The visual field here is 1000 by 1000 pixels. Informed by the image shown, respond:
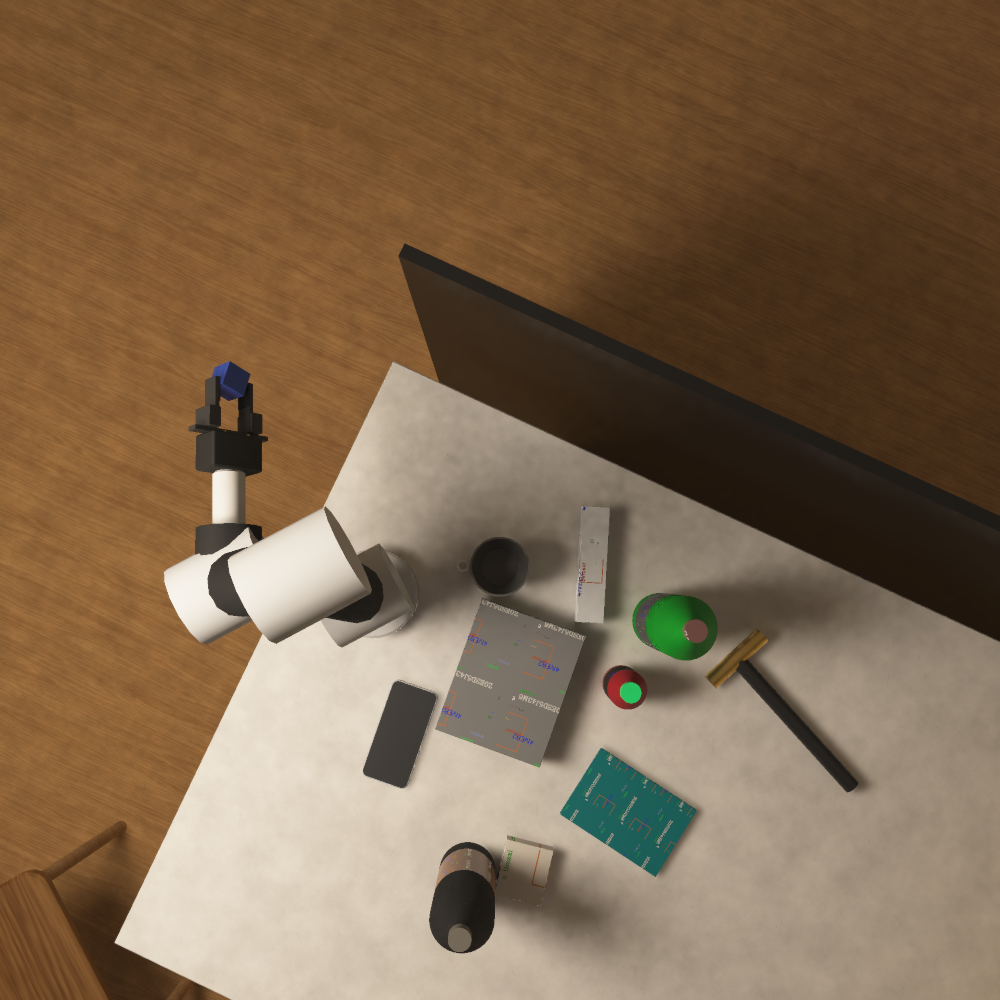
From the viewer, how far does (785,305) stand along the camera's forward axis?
2.568 meters

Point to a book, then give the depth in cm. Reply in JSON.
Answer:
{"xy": [628, 812], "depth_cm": 162.9}

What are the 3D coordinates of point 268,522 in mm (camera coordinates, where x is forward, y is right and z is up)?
(2531, -560, -54)

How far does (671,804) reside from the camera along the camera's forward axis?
1630 millimetres

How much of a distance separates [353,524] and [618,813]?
2.017 feet

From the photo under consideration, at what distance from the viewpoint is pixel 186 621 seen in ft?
4.068

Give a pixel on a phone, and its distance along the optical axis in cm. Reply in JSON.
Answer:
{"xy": [399, 734], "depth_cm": 164.1}

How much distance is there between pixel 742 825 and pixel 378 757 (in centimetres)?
57.9

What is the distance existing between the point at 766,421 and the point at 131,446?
5.523ft

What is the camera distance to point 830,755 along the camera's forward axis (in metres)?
1.623

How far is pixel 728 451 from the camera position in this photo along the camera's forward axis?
1704mm

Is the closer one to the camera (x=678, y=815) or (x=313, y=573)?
(x=313, y=573)

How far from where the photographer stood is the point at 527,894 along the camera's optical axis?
1.604 m

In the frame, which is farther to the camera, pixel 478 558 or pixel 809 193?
pixel 809 193

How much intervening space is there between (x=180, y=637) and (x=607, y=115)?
1652 mm

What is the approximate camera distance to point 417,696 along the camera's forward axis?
1.645 metres

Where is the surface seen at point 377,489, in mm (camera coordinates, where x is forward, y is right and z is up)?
(1677, -196, 17)

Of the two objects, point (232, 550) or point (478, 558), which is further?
point (478, 558)

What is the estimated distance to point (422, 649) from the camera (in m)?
1.659
